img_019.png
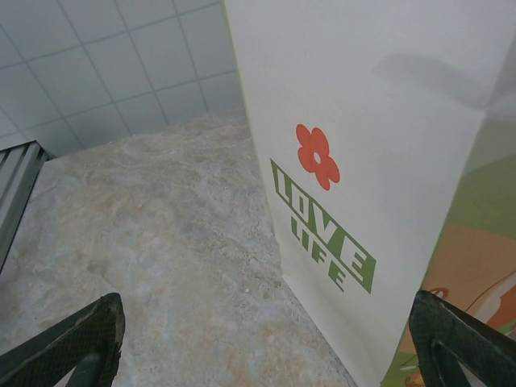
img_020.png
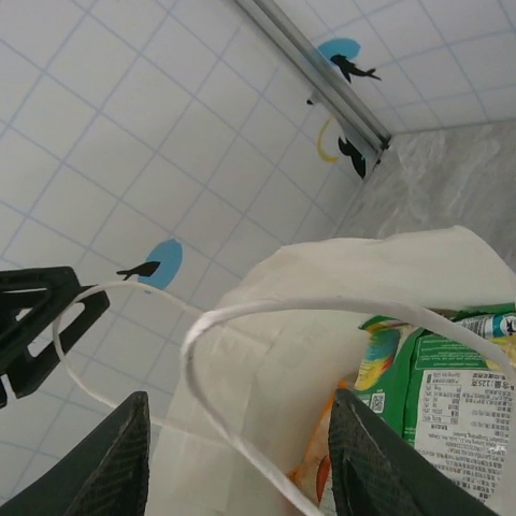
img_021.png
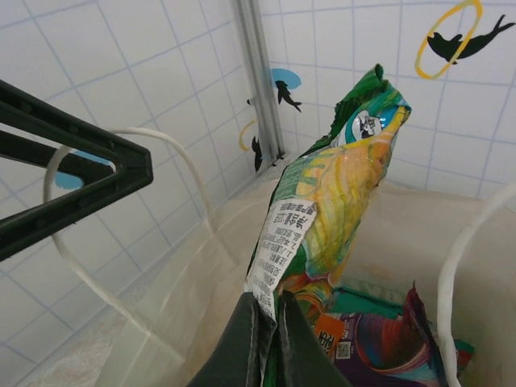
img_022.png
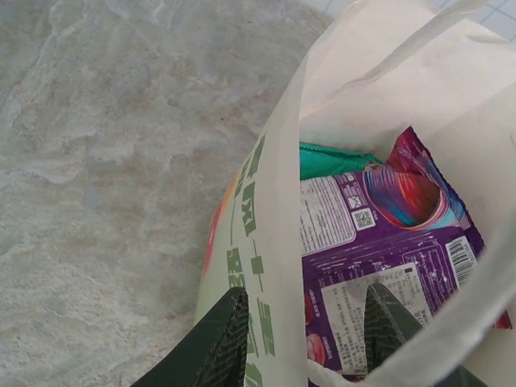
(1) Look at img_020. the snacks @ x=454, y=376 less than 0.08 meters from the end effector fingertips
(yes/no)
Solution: No
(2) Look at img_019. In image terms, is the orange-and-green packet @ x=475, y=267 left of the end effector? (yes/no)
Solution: No
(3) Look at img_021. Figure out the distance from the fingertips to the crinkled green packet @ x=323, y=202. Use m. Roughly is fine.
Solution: Distance from the claw tips to the crinkled green packet @ x=323, y=202 is estimated at 0.04 meters.
